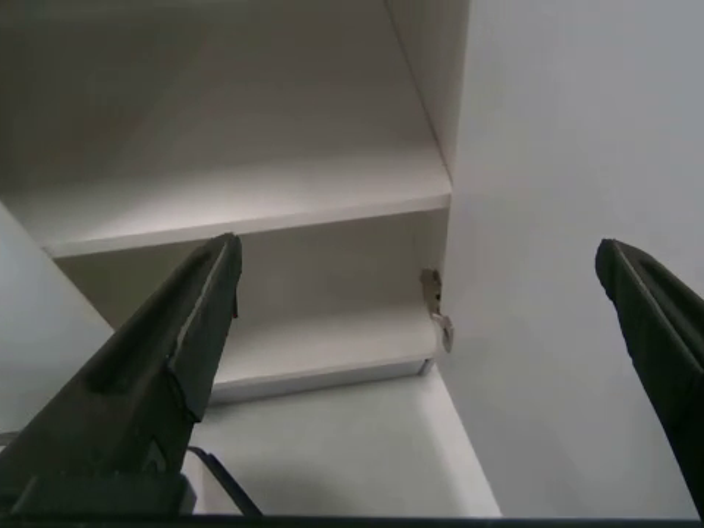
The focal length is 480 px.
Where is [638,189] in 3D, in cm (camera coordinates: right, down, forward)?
(12.4, -3.2, 19.8)

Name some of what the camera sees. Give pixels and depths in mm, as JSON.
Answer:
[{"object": "shelf", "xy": [244, 198], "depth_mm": 464}, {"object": "door hinge", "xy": [431, 311], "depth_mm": 602}]

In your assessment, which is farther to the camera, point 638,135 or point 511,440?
point 511,440

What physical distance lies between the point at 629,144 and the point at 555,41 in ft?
0.230

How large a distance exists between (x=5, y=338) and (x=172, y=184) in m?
0.247

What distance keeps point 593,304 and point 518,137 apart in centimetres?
11.3

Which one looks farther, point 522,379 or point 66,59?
point 66,59

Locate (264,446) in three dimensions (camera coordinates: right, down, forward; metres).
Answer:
(-0.126, 0.266, 0.711)

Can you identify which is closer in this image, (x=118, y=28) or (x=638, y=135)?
(x=638, y=135)

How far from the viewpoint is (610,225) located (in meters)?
0.223

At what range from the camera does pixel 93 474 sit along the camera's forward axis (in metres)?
0.065

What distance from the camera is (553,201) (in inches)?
10.62

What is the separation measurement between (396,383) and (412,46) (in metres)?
0.475

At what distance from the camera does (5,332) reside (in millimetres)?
519

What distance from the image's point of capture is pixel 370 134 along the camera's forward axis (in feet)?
1.660

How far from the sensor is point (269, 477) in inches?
26.91

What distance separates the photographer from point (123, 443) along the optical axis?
0.071 meters

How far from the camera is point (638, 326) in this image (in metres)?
0.102
